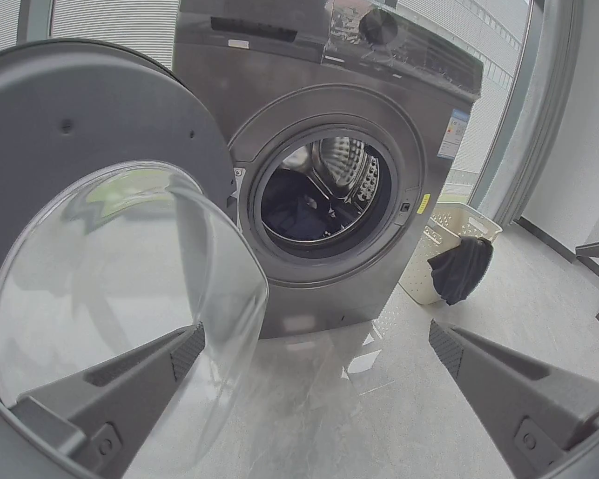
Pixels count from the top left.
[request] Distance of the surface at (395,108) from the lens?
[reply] 37.7 centimetres.
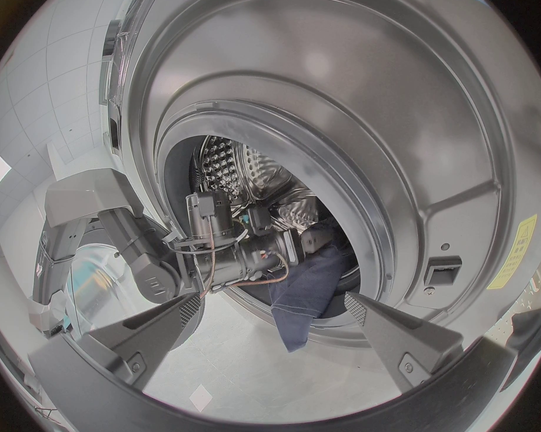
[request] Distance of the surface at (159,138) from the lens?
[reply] 12.1 centimetres.
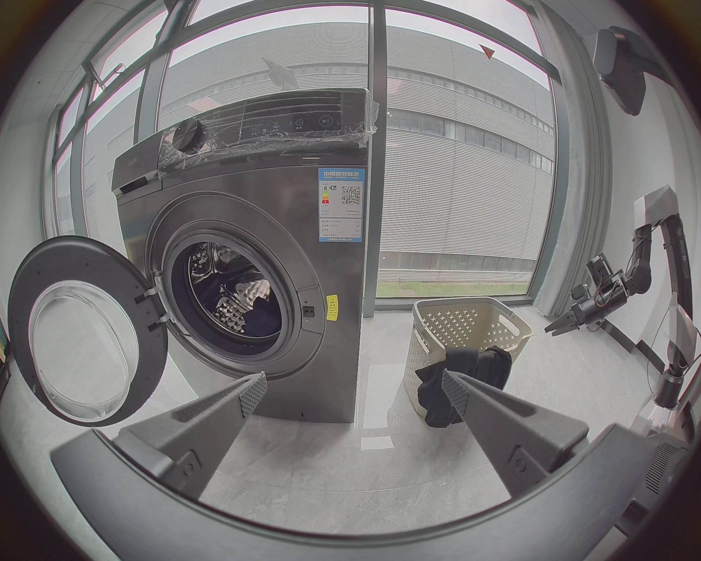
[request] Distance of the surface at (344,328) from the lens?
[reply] 36.1 centimetres.
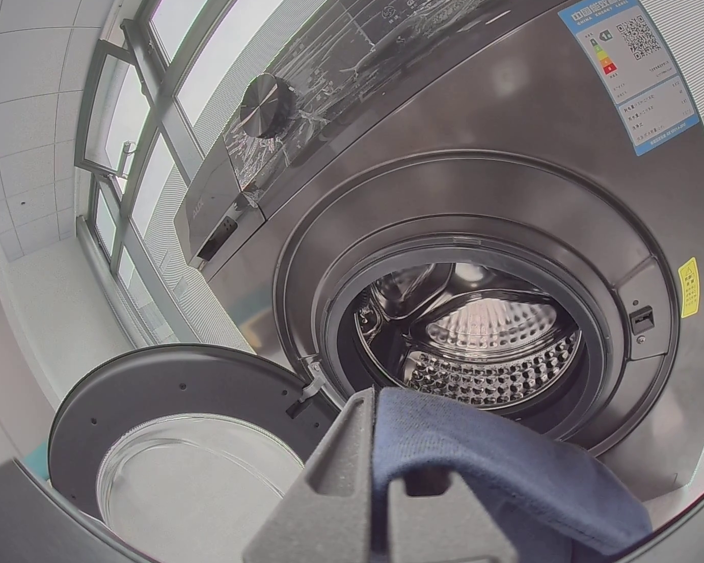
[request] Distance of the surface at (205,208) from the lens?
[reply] 31.4 centimetres.
